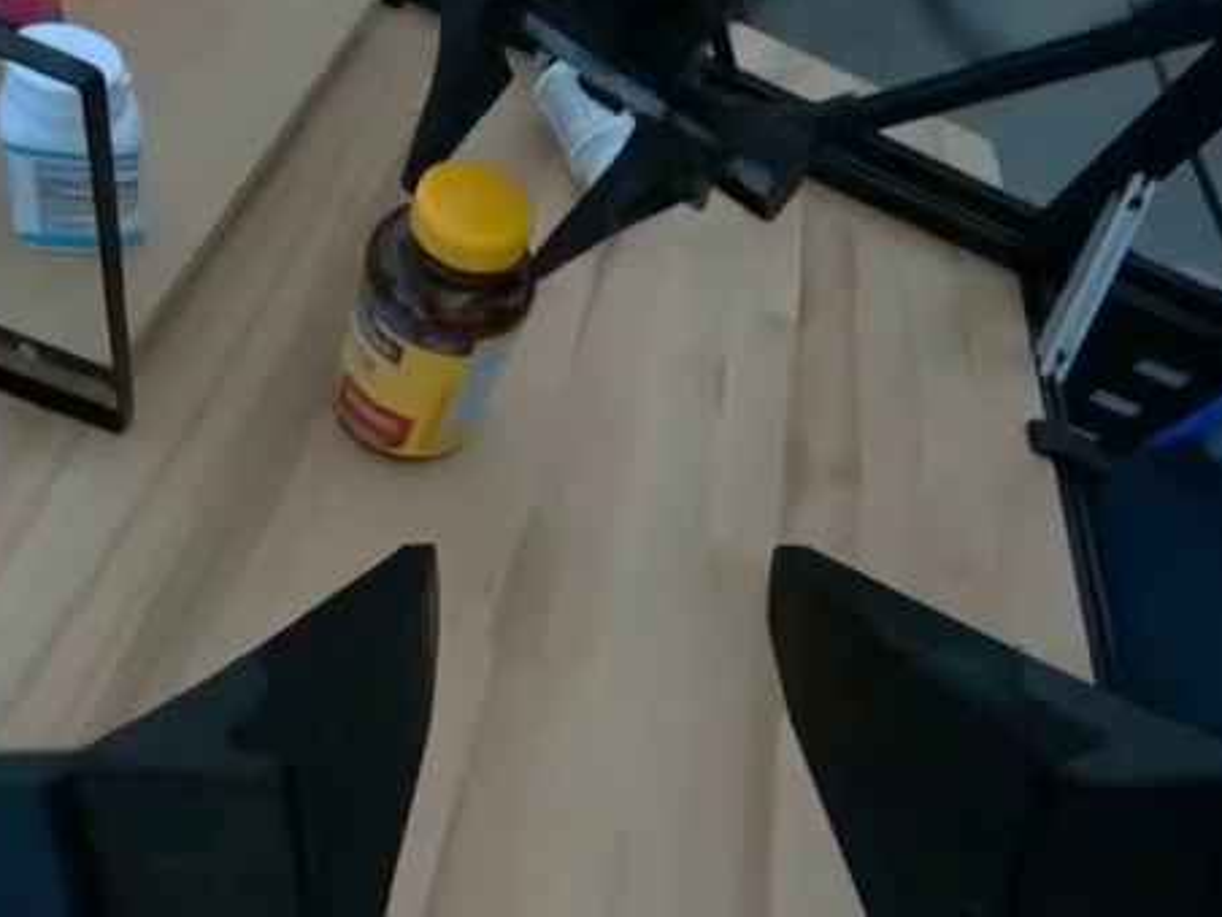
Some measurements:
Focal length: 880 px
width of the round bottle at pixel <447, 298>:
6 cm.
